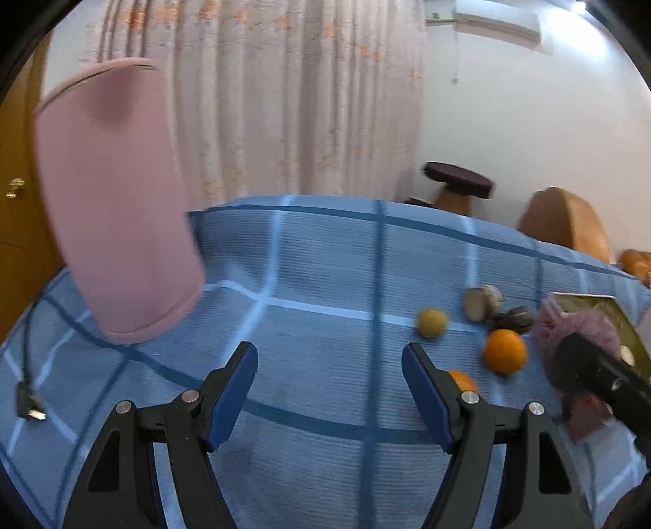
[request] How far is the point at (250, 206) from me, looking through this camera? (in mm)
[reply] 261 millimeters
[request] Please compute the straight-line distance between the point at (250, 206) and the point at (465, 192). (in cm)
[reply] 191 centimeters
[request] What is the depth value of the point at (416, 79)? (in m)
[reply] 1.53 meters
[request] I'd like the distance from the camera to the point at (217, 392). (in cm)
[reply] 8 centimeters
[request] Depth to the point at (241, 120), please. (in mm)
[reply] 785 millimeters
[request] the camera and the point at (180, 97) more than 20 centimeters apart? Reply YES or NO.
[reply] YES
